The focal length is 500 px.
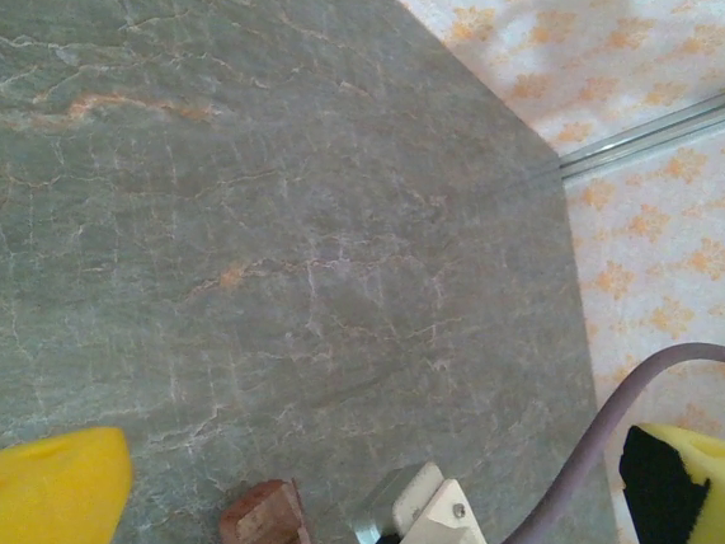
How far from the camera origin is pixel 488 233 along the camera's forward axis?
0.539 metres

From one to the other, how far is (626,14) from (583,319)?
38.3 centimetres

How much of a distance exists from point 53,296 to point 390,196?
0.268 metres

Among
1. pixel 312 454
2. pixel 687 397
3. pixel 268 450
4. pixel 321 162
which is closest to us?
pixel 268 450

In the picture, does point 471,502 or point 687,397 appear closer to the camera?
point 471,502

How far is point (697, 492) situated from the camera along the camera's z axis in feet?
0.241

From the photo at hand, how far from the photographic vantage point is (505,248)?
56.2 cm

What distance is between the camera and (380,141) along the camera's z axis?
1.409 feet

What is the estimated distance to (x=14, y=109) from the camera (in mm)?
224

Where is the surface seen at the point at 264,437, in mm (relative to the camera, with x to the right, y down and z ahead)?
(-54, 92, 279)

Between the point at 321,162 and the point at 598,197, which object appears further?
the point at 598,197

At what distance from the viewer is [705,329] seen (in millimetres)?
638

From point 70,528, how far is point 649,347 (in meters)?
0.746

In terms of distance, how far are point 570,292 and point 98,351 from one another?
1.992 feet

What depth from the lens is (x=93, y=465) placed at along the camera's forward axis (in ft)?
0.276

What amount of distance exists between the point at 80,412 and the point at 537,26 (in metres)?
0.577

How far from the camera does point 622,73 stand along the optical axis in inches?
24.71

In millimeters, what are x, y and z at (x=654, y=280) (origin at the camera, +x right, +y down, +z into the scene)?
(410, 11, 693)

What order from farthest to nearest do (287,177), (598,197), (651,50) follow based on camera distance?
1. (598,197)
2. (651,50)
3. (287,177)

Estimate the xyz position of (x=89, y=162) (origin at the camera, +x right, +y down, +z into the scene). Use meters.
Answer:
(-0.133, -0.054, 0.243)

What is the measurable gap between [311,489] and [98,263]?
0.566 ft

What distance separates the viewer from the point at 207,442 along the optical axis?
255 millimetres

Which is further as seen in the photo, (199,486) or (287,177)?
(287,177)
